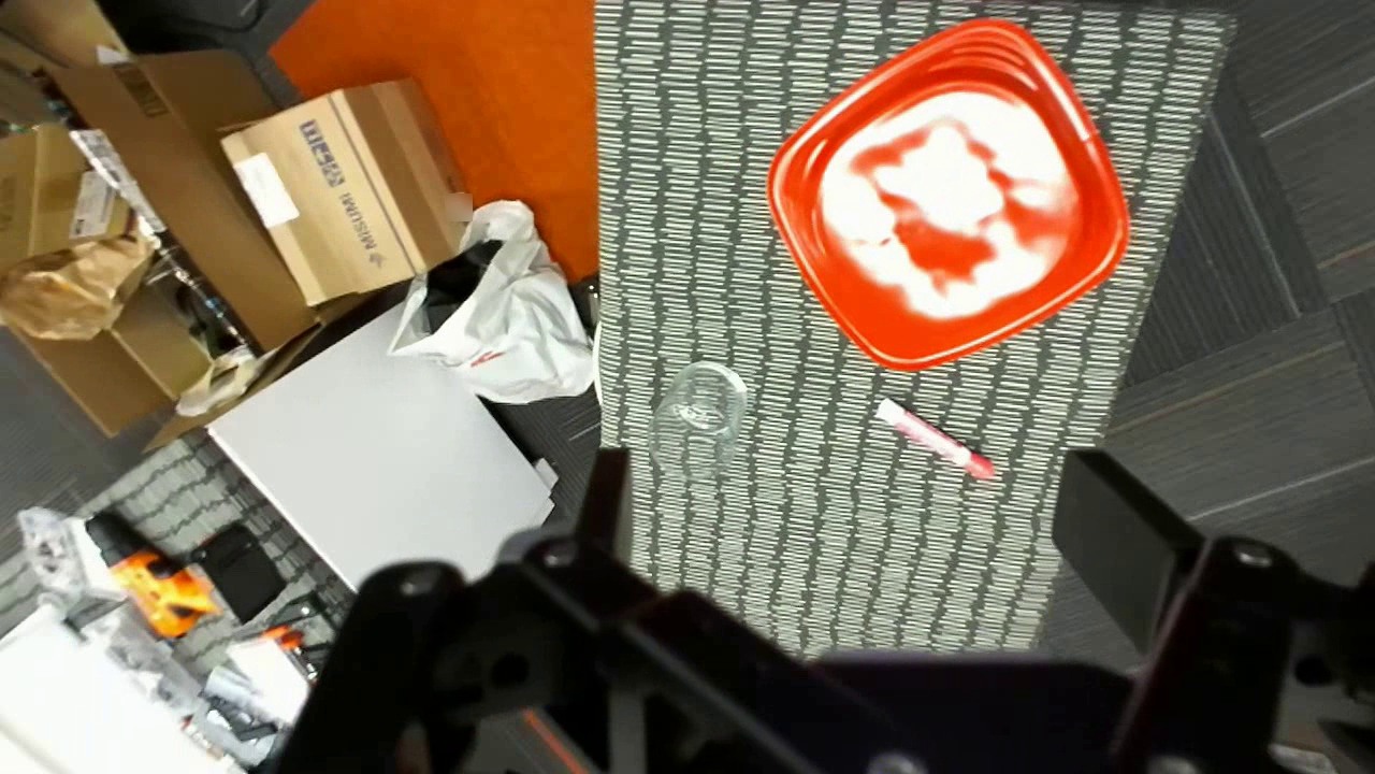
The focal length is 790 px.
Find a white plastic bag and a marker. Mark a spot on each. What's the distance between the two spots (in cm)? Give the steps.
White plastic bag: at (516, 312), depth ≈ 125.1 cm
Marker: at (935, 438), depth ≈ 73.6 cm
Offset in the image plane ≈ 53.4 cm
Depth offset = 125.1 - 73.6 = 51.5 cm
Distance = sqrt(offset in the image plane^2 + depth offset^2) = sqrt(53.4^2 + 51.5^2) = 74.2 cm
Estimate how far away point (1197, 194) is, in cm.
113.6
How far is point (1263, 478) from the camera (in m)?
1.293
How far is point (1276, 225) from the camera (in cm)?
112.9
